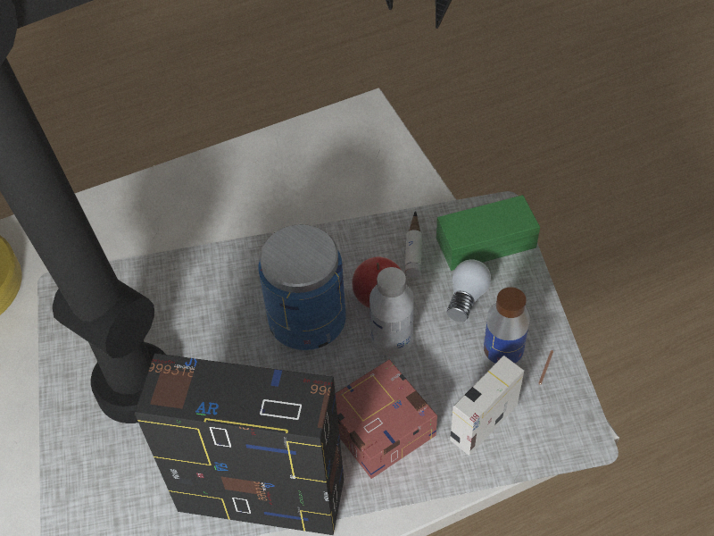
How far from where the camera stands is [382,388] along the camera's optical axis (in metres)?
1.052

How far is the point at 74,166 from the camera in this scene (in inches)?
84.51

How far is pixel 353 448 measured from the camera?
1039mm

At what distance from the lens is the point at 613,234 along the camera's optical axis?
1.991 metres

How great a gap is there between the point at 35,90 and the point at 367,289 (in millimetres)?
1444

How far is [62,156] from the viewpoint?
7.102ft

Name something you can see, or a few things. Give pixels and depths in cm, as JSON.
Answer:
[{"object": "box", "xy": [244, 441], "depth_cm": 86.6}, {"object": "block", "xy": [487, 231], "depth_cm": 117.8}]

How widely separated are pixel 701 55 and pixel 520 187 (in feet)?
1.921

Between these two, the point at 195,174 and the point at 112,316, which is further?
the point at 195,174

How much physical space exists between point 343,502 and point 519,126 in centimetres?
132.0

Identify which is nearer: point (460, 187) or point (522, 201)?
point (522, 201)

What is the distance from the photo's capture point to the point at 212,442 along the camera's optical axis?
87.9 cm

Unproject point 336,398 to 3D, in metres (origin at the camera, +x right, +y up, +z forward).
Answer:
(-0.021, -0.136, 1.046)

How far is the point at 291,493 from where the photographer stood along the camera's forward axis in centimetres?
94.0

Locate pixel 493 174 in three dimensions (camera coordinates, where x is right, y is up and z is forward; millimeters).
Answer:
(285, 194, 2094)

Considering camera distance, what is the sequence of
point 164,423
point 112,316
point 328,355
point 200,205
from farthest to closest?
point 200,205, point 328,355, point 112,316, point 164,423

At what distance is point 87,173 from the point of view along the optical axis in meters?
2.133

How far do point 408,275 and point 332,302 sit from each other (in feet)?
0.465
